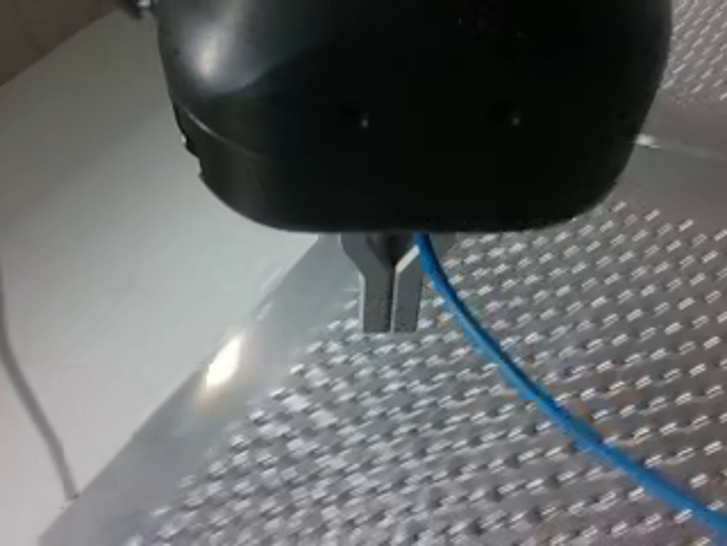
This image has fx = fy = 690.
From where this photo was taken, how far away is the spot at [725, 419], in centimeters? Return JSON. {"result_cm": 33.4}
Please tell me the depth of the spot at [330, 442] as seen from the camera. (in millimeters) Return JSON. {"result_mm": 364}
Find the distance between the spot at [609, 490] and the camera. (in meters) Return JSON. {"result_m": 0.320}
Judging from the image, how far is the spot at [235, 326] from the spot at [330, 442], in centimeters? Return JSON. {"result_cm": 11.1}
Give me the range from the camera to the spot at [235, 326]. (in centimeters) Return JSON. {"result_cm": 43.5}
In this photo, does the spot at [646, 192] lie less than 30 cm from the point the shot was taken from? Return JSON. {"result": false}
